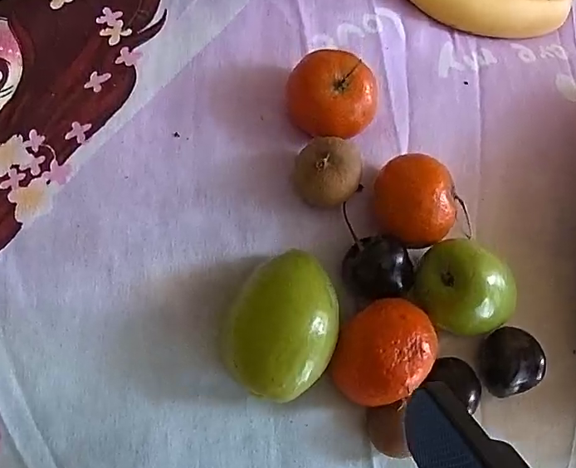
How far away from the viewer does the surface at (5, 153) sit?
Estimated at 18 cm.

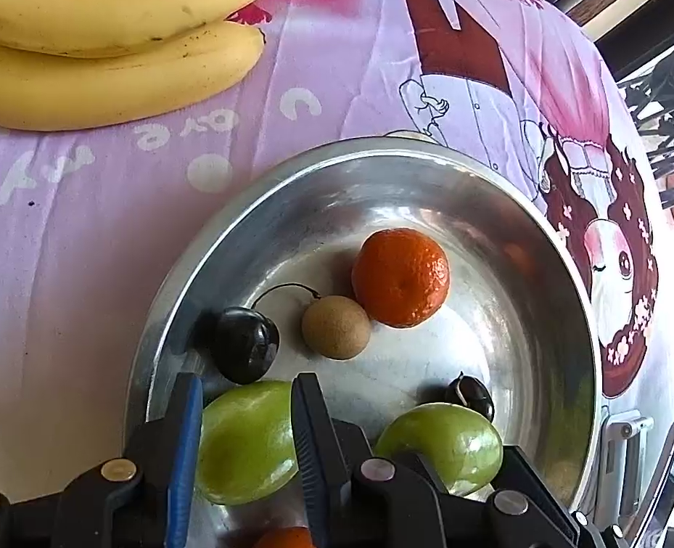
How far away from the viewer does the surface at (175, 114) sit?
Estimated at 18 cm.

